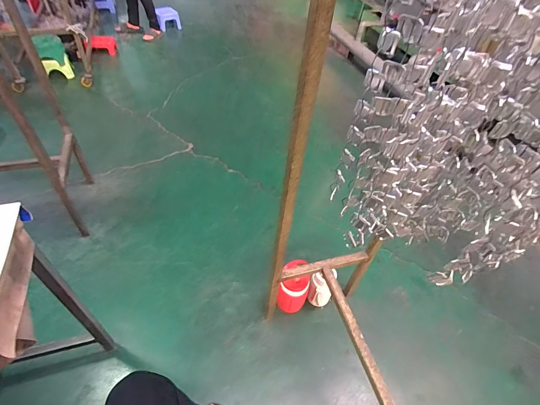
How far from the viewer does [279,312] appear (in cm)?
130.7

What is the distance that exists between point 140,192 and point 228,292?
0.783m

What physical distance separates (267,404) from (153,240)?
2.837 feet

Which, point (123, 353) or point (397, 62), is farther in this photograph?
point (123, 353)

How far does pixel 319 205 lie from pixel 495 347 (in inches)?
37.38

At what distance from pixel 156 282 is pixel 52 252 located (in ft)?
1.668

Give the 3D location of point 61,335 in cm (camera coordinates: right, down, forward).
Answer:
(-74.5, 47.4, 111.3)

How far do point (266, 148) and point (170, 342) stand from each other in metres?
1.324

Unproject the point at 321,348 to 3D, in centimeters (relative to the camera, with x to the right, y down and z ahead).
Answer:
(20.6, 58.2, 124.0)

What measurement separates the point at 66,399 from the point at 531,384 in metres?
1.706

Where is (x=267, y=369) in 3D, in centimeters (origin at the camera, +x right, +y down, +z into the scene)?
(-0.9, 63.1, 117.3)

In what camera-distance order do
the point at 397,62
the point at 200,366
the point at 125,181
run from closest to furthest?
1. the point at 397,62
2. the point at 200,366
3. the point at 125,181

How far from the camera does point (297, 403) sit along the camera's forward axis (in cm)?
111.1

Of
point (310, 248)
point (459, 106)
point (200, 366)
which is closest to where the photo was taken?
point (459, 106)

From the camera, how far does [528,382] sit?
122.8 cm

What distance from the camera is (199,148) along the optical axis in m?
2.171

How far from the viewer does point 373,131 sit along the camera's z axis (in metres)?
0.529

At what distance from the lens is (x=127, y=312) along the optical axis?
123.1 cm

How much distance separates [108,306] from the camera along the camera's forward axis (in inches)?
48.03

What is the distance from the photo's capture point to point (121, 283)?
4.253 ft

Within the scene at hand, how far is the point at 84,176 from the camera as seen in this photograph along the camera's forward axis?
1.637 metres

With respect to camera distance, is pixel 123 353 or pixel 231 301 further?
pixel 231 301

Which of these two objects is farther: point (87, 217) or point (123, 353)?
point (87, 217)
